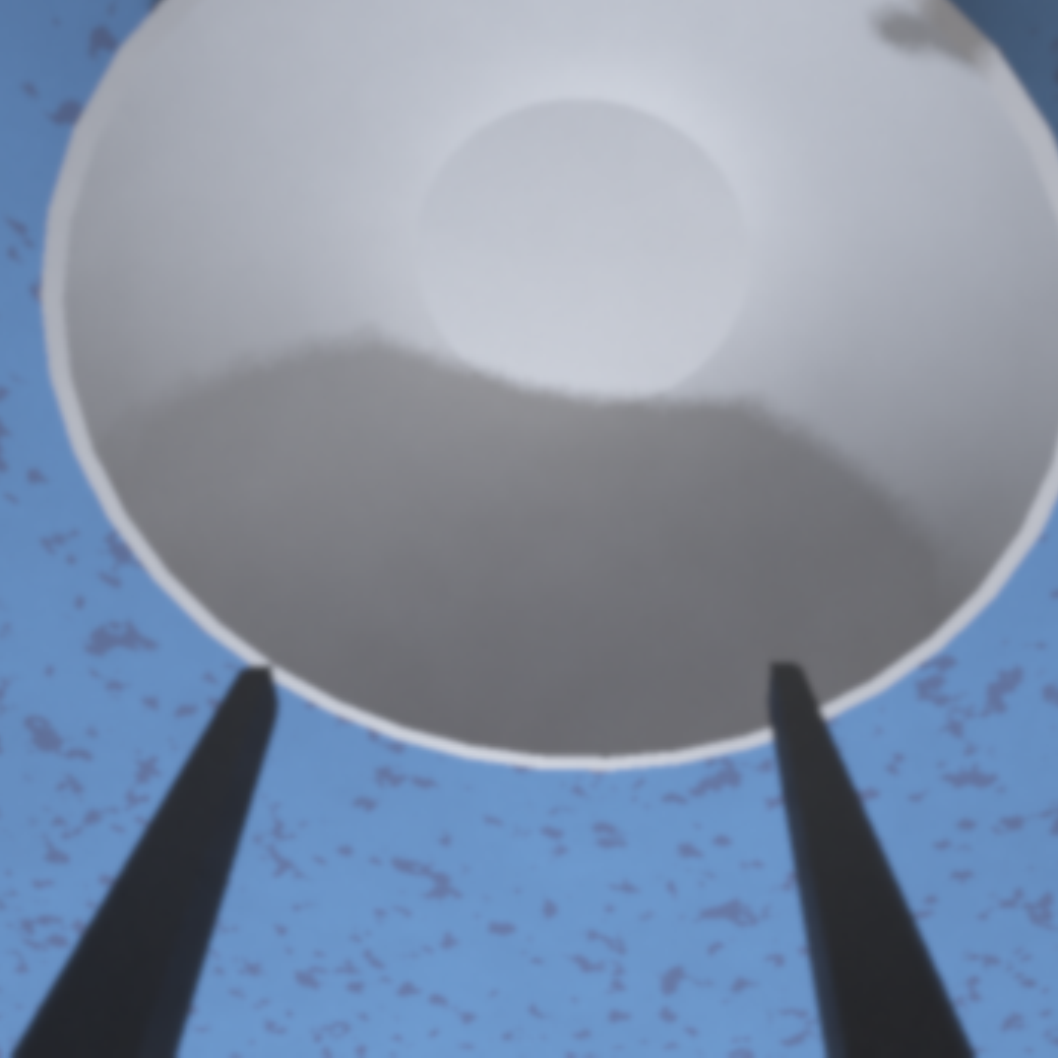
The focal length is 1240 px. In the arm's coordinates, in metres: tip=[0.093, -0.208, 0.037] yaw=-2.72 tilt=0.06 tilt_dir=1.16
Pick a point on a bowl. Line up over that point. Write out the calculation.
Bowl: pixel (568, 336)
Spot straight below the gripper: (569, 322)
Error right in the image ≈ 0.001 m
Error up in the image ≈ -0.004 m
Image right, in the arm's axes = (cos(yaw), sin(yaw)) = (cos(-2.72), sin(-2.72)) = (-0.912, -0.409)
Image up, in the arm's axes = (-sin(yaw), cos(yaw)) = (0.409, -0.912)
Move = error right · image right + error up · image up = 0.001 · (-0.912, -0.409) + (-0.004) · (0.409, -0.912) = (-0.003, 0.003) m
Target = tip + move = (0.093, -0.208) + (-0.003, 0.003) = (0.090, -0.205) m
Length of the move = √((-0.003)² + 0.003²) = 0.004 m
Lined up before the move (within 0.02 m)? 0.004 < 0.02, so yes
